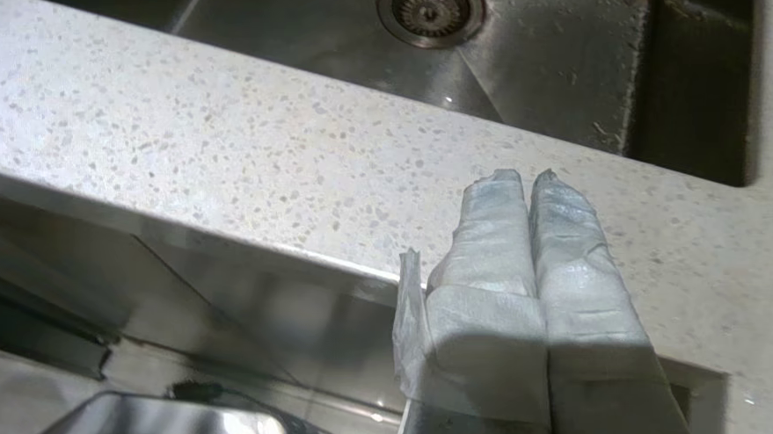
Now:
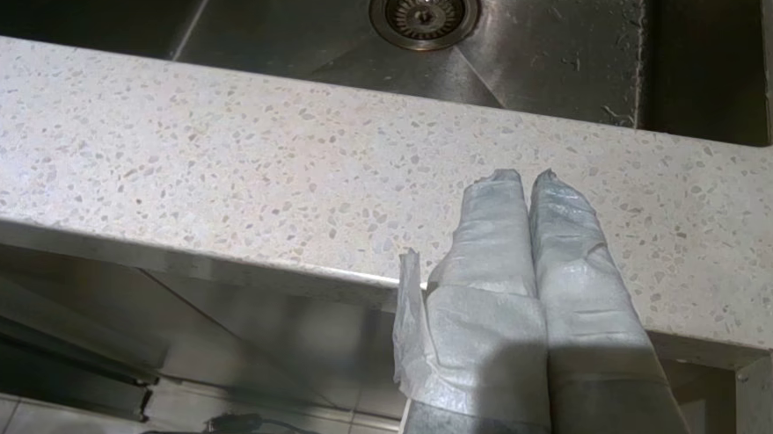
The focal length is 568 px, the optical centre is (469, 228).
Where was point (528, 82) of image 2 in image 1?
[524, 90]
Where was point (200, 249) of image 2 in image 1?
[208, 228]
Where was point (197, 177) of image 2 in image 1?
[210, 158]
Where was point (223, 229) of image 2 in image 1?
[232, 211]
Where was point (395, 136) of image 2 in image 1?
[402, 139]
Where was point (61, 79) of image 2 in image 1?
[82, 45]
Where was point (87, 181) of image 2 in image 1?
[102, 149]
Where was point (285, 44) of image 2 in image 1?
[290, 24]
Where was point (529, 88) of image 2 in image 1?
[525, 97]
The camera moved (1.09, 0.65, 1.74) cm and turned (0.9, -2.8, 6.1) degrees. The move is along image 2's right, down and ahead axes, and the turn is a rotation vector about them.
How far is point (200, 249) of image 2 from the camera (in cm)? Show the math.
Match in image 1: (208, 228)
Lens distortion: small
With the camera's turn undone = (208, 228) rotated by (-0.9, 2.8, -6.1) degrees = (243, 263)
Shift in x = 243 - 200 = 43 px
Pixels from centre = 243 - 469 = -226 px
Depth = (focal length * move right - pixels from centre * move ahead) / shift = (568 * 1.09 - (-226) * 1.74) / 43 = (619.12 - (-393.24)) / 43 = 1012.36 / 43 = 23.5 cm
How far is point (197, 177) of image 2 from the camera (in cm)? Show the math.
Match in image 1: (210, 158)
Lens distortion: small
With the camera's turn undone = (210, 158) rotated by (-0.9, 2.8, -6.1) degrees = (238, 194)
Shift in x = 238 - 197 = 41 px
Pixels from centre = 238 - 469 = -231 px
Depth = (focal length * move right - pixels from centre * move ahead) / shift = (568 * 1.09 - (-231) * 1.74) / 41 = (619.12 - (-401.94)) / 41 = 1021.06 / 41 = 24.9 cm
